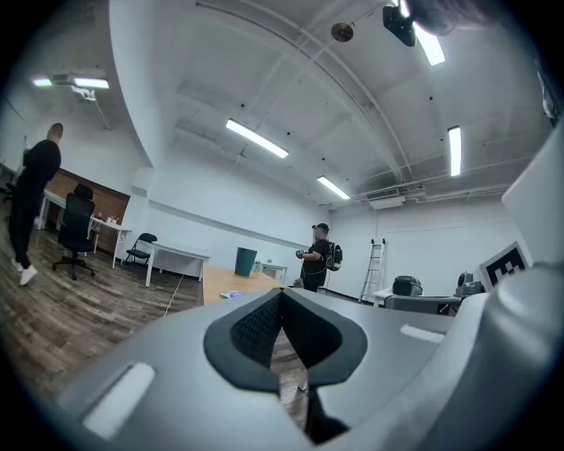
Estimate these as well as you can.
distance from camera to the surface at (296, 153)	2.883 m
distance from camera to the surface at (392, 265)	2.933 m
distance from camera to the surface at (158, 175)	2.147 m
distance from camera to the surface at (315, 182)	3.827 m
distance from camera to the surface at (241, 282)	1.045 m
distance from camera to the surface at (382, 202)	3.147 m
